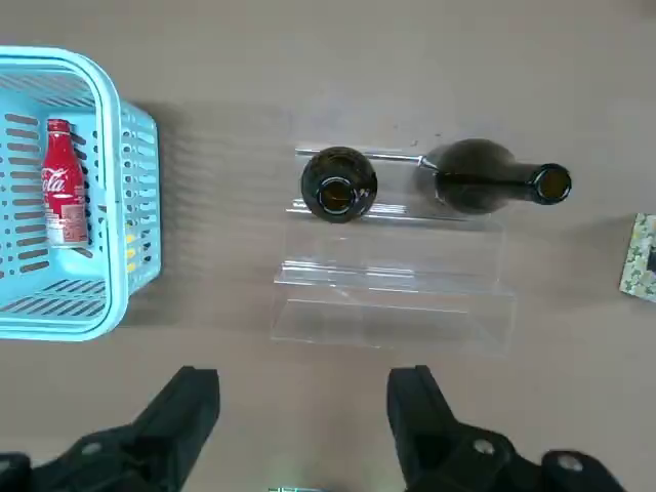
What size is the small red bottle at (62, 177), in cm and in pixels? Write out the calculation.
Actual size ≈ 18.2 cm
Edges: (56, 119), (70, 247)
Apparent size = √((70 - 56)² + (247 - 119)²) = 129 px
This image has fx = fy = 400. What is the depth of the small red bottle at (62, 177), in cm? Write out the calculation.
Depth = focal length · actual size / apparent size = 400 · 18.2 / 129 = 56.4 cm
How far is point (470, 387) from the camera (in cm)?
64.0
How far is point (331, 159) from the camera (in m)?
0.351
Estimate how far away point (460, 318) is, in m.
0.621
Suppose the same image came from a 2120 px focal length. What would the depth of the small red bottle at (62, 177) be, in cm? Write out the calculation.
Depth = focal length · actual size / apparent size = 2120 · 18.2 / 129 = 299.1 cm
